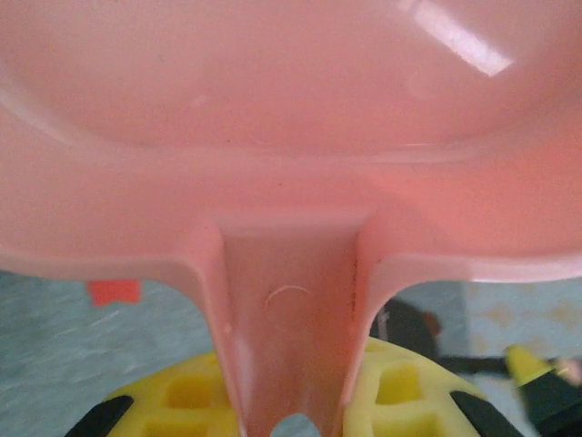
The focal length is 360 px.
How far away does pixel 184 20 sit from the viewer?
2.49 inches

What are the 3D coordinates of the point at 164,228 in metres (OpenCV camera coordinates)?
(-0.019, 0.001, 0.056)

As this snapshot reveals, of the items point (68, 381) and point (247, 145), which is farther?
point (68, 381)

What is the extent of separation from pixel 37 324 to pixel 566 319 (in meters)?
0.860

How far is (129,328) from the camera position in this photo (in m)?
0.341

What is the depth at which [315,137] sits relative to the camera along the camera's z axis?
0.072m

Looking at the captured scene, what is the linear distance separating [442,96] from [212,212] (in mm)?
50

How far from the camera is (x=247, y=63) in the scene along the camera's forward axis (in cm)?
6.6

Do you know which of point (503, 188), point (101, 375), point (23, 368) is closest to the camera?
point (503, 188)

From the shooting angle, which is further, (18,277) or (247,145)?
(18,277)

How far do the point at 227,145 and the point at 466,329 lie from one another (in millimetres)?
836

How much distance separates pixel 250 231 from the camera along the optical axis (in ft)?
0.190

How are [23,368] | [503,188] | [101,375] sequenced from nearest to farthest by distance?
[503,188], [23,368], [101,375]

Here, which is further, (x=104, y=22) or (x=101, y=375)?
(x=101, y=375)

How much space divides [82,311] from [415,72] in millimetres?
344

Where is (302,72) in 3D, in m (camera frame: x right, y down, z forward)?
(0.003, -0.028, 0.067)

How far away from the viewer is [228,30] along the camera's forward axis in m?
0.064

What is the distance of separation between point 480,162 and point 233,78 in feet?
0.163

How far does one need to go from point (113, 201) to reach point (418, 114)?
0.060 meters

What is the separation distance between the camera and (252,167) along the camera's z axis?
0.232 feet

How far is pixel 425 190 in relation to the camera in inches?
2.47

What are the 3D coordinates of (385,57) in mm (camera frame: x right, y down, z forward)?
(18, -30, 67)

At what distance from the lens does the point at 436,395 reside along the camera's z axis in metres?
0.060
